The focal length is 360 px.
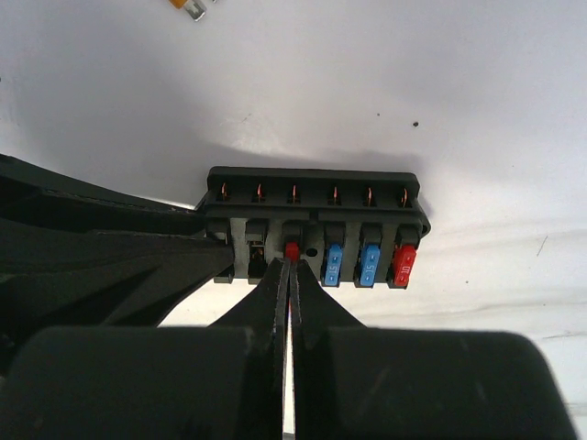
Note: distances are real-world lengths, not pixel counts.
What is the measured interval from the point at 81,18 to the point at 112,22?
0.011m

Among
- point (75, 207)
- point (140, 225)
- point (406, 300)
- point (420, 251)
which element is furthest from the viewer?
point (406, 300)

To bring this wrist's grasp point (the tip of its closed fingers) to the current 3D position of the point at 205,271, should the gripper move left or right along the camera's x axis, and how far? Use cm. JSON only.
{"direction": "left", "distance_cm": 3.2}

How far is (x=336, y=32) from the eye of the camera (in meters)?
0.130

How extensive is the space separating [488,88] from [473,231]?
0.073 metres

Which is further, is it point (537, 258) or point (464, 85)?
point (537, 258)

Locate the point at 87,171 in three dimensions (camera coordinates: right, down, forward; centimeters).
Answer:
(-9.9, -2.4, 16.9)

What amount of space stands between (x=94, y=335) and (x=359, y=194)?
13.8cm

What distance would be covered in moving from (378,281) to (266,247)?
0.054 metres

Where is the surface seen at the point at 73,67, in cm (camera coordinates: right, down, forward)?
(-8.8, -6.1, 14.0)

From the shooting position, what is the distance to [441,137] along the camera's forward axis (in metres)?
0.153

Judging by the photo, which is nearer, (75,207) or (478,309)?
(75,207)

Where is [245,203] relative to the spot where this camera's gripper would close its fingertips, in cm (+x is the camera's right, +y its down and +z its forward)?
(-1.6, -2.6, 0.6)

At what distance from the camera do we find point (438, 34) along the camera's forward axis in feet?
0.425

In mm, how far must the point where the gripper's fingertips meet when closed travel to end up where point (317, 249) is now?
18

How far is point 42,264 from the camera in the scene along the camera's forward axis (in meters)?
0.092

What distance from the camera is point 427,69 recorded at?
0.137 meters

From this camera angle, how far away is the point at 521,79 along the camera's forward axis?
0.138 metres

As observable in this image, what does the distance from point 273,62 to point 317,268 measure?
87mm

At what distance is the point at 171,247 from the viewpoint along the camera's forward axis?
0.431 feet

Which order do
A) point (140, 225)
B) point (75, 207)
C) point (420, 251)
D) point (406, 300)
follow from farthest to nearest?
point (406, 300) → point (420, 251) → point (140, 225) → point (75, 207)

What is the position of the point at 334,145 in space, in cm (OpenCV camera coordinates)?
(1.7, -3.3, 15.7)

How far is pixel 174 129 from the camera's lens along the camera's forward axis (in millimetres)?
155

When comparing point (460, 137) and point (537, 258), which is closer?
point (460, 137)

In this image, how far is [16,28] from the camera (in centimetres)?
13.3

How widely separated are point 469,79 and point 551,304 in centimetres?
15.5

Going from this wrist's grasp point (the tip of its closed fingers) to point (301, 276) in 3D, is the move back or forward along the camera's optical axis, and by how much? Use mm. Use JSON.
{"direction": "back", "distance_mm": 32}
